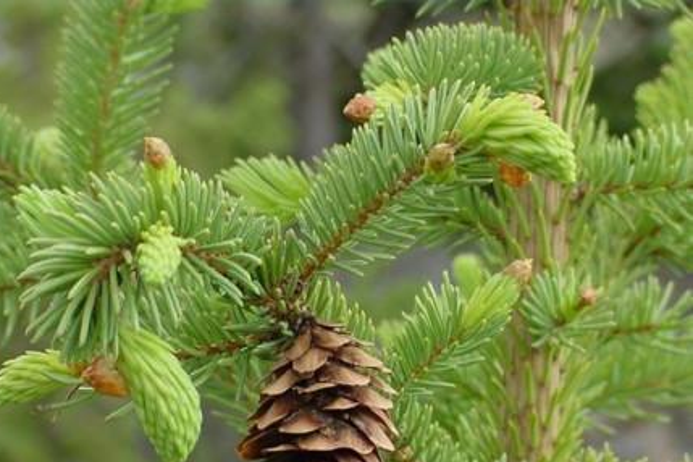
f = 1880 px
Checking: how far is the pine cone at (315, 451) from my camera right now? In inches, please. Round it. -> 14 inches
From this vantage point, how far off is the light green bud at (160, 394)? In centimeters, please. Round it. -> 33 centimeters
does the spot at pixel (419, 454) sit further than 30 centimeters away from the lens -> yes
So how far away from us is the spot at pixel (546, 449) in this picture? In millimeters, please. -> 430 millimeters
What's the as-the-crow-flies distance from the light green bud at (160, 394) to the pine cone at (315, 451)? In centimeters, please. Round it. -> 4 centimeters
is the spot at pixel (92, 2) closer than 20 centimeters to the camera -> no
